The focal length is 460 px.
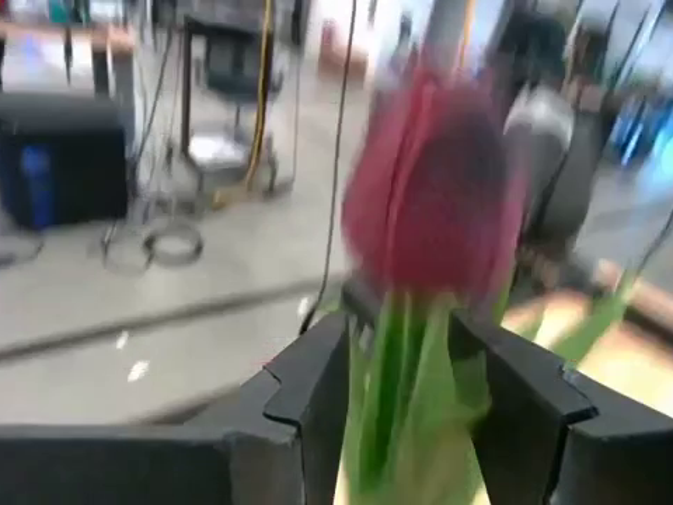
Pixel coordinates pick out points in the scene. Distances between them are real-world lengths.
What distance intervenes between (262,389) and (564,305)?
0.742 meters

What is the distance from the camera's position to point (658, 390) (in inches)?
22.38

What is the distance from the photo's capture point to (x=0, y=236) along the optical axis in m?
2.053

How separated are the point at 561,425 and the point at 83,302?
201.4 cm

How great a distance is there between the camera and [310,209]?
2.915 meters

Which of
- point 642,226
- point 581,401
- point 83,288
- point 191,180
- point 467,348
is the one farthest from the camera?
point 642,226

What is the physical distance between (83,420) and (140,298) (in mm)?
604

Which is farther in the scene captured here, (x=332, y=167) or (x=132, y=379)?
(x=332, y=167)

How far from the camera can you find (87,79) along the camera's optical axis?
2.493 m

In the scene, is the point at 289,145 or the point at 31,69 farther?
the point at 289,145

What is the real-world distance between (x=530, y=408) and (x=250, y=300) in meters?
1.971

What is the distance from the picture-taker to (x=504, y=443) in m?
0.075

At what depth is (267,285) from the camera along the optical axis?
6.901 ft

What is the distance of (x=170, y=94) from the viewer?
3238 mm

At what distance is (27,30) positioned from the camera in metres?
1.909

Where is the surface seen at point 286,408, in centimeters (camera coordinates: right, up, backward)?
(-0.7, -2.1, -6.2)

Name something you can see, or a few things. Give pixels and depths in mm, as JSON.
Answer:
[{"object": "dark red tulip", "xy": [429, 197], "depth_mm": 106}]

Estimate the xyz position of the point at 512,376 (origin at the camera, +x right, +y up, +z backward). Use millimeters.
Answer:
(28, -20, -71)
